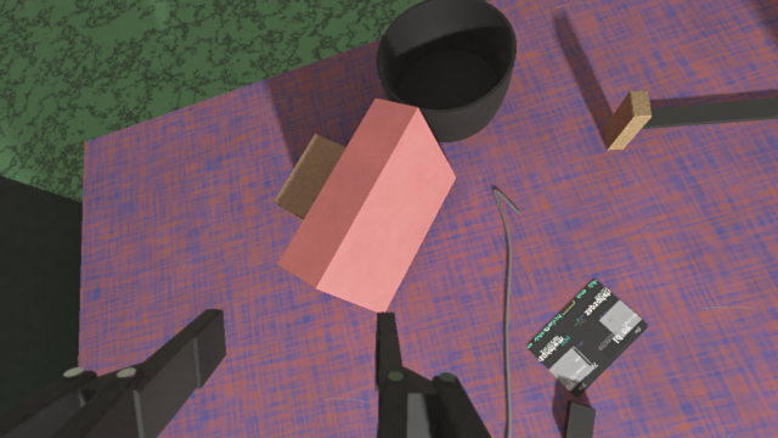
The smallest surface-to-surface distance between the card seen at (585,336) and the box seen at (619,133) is 12.6 cm.
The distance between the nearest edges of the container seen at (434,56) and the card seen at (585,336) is 17.6 cm.
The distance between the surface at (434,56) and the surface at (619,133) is 20.7 cm.
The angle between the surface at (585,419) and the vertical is 90°.
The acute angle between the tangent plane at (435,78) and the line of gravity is 90°.
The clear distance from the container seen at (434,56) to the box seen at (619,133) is 9.6 cm.
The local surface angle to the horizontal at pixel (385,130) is 15°.
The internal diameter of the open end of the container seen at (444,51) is 12.2 cm.
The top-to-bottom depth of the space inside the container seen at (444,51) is 6.6 cm.
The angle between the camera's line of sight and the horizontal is 70°.
